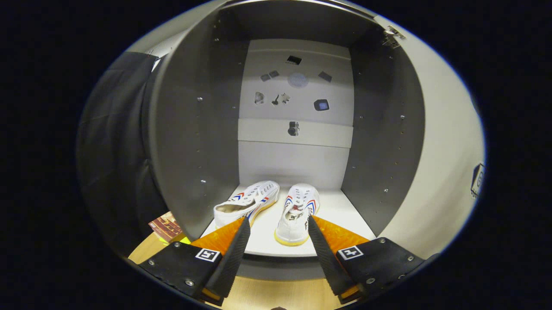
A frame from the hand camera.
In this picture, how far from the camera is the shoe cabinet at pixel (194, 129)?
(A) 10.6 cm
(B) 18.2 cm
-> B
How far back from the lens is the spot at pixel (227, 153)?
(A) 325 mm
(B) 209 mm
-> A
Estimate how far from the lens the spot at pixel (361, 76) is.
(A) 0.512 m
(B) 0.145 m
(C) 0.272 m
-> C
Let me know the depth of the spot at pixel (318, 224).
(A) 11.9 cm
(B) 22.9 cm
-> A
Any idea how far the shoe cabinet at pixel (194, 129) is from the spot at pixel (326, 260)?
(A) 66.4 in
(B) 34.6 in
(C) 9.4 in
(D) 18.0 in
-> C
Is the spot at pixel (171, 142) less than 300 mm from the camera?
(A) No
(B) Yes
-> B
